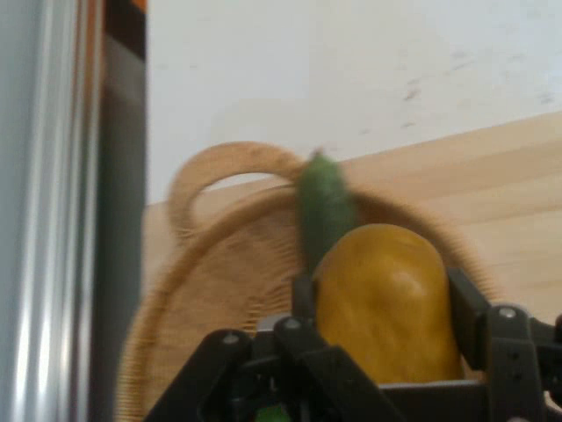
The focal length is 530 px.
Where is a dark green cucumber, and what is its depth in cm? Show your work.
Position in the image: (327, 207)
Edge pixels: (298, 215), (355, 208)
Size in the image = √((355 - 298)² + (215 - 208)²) = 57 px
True size ≈ 3.5 cm
Depth = focal length × true size / size in the image = 530 × 3.5 / 57 = 32.5 cm
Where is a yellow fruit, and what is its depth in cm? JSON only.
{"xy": [383, 307], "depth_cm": 16.3}
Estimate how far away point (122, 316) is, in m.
0.717
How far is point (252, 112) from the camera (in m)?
0.497
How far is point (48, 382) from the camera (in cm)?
57.0
